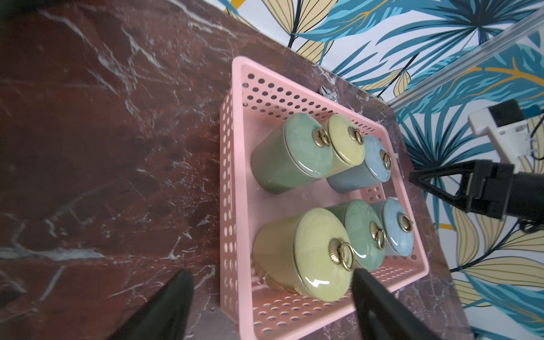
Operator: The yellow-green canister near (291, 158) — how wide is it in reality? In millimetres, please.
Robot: 75 mm.
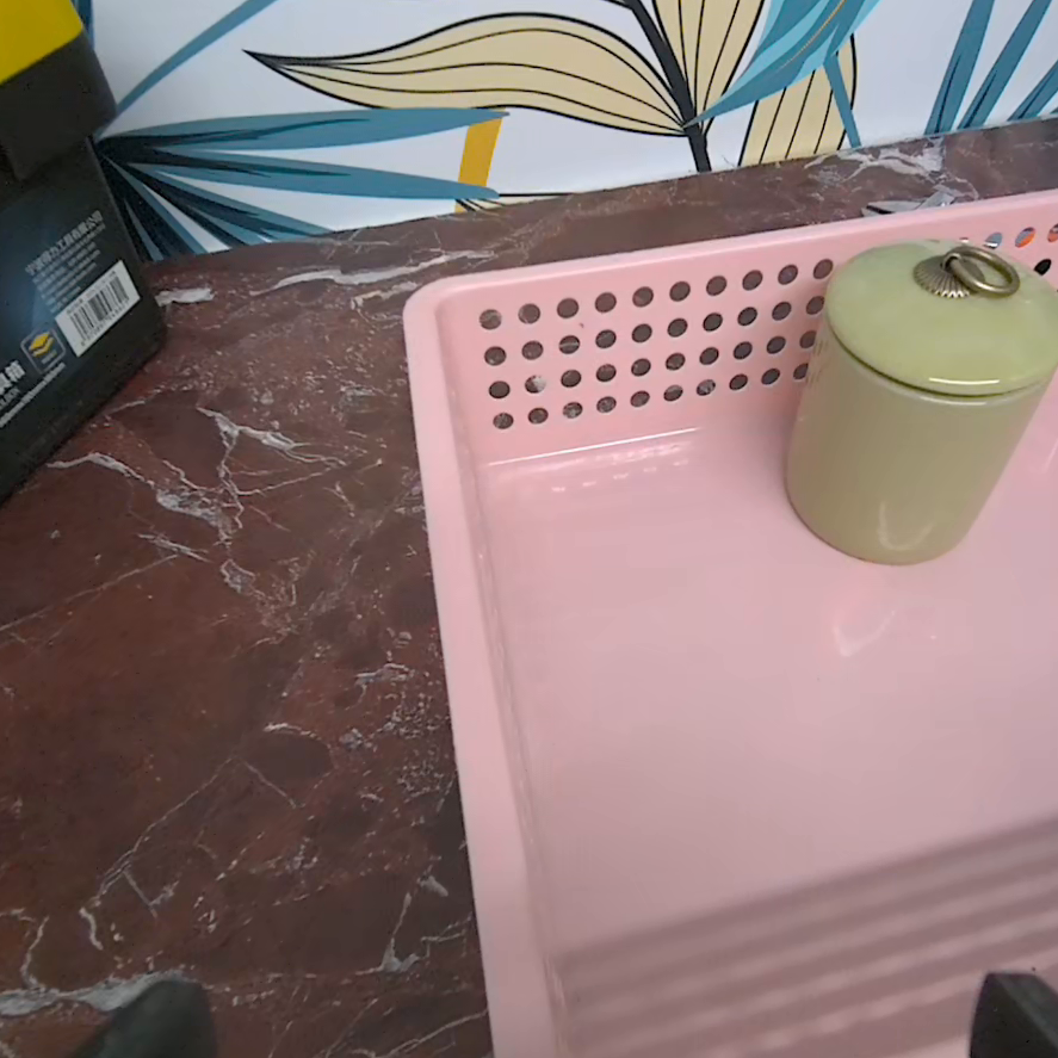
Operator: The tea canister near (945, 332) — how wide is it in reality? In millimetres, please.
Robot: 73 mm.
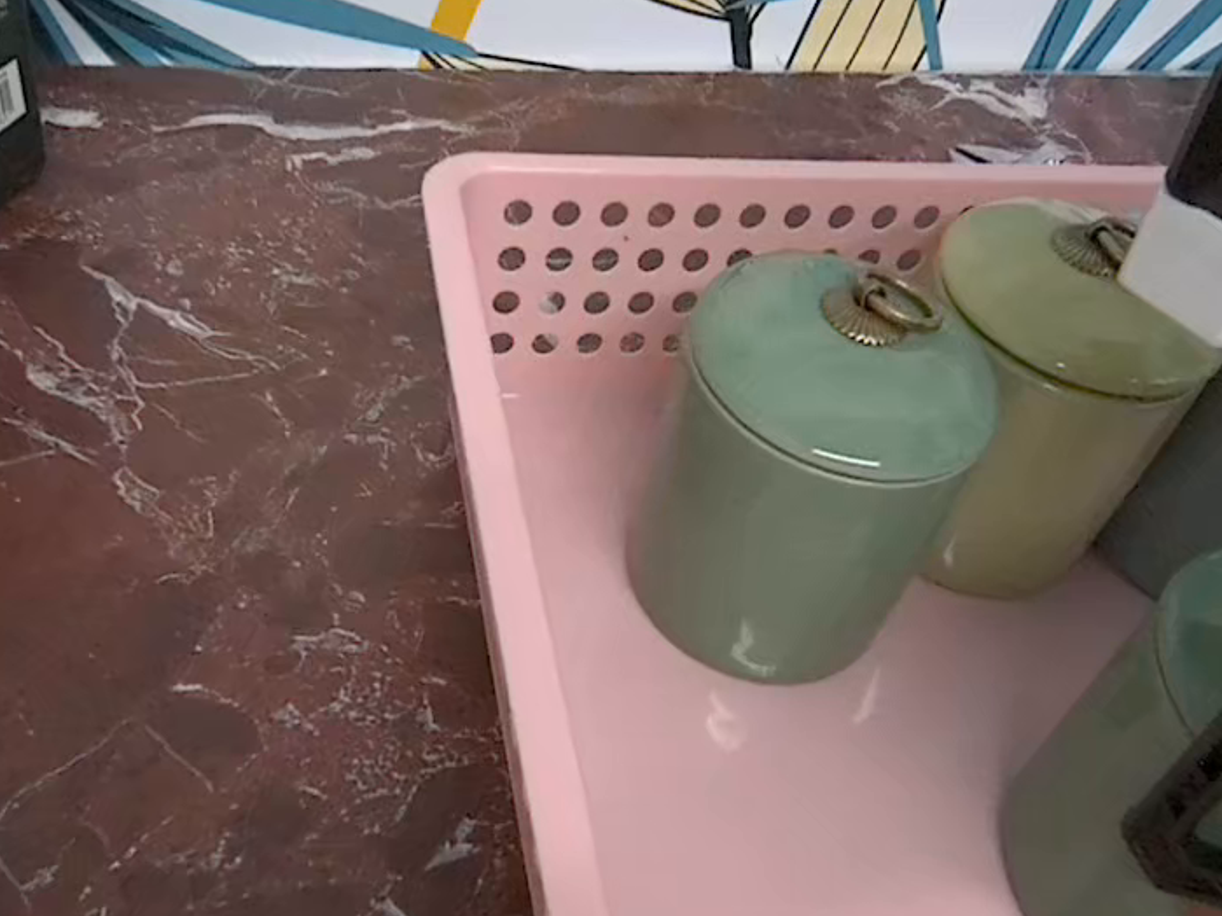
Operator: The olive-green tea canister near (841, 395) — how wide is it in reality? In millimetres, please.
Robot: 71 mm.
